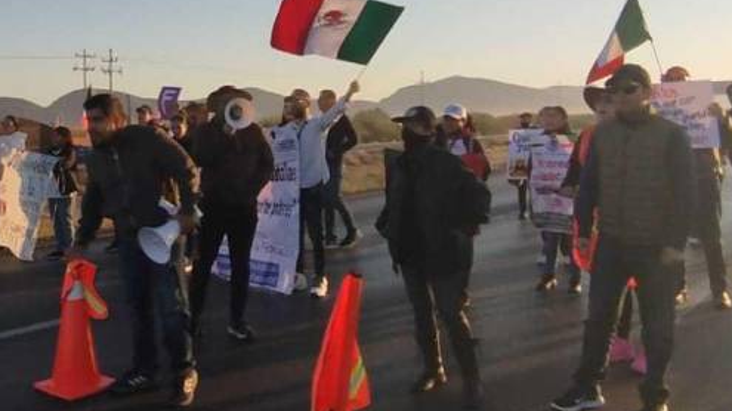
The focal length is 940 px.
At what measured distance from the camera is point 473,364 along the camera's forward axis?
580 centimetres

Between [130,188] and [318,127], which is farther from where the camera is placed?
[318,127]

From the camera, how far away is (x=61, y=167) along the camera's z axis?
40.5 feet

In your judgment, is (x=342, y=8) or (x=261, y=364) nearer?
(x=261, y=364)

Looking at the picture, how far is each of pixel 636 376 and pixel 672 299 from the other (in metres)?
1.22

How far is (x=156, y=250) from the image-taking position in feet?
18.6

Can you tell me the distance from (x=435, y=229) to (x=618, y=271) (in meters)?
1.04

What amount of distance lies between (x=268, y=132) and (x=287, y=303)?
259 cm

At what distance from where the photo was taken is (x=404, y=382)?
6.18 metres

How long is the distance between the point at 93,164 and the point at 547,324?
4.07m

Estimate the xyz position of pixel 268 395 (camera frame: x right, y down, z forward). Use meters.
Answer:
(-0.62, 1.19, 5.85)

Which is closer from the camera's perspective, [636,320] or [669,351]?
[669,351]

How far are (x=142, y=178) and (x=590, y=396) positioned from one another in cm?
294

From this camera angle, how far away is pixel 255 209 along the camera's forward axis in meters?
7.16

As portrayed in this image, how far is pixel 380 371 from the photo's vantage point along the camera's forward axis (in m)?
6.42

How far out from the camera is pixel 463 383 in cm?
601

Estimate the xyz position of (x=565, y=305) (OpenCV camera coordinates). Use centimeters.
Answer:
(175, 90, 880)

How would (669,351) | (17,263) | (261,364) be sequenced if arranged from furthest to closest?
(17,263), (261,364), (669,351)

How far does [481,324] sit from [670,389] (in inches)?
81.3

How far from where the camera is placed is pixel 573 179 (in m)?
7.01

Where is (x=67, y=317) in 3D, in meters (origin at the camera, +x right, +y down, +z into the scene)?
(-1.90, 0.71, 5.79)

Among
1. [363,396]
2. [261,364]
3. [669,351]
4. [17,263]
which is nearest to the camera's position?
[363,396]

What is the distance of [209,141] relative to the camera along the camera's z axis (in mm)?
6815
